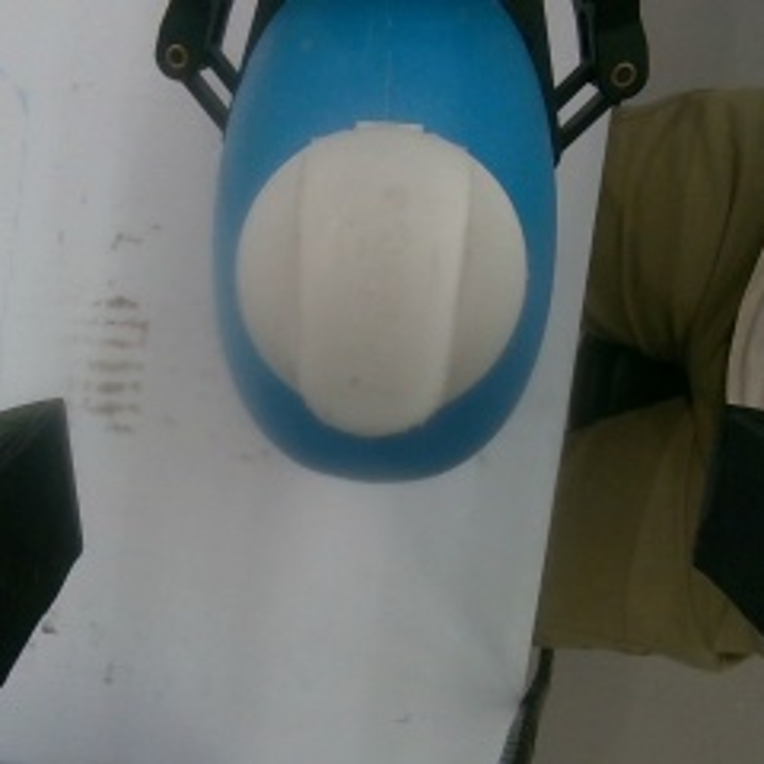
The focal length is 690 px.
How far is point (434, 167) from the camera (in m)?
0.076
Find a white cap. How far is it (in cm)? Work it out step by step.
Pixel: (383, 243)
Opposite edges: (275, 371), (487, 173)
Span in the image = √((487 - 275)² + (371 - 173)²) = 290 px
Physical span ≈ 3.3 cm
Distance = focal length · physical span / span in the image = 690 · 3.3 / 290 = 7.9 cm
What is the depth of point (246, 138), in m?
0.104
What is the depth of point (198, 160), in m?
0.362
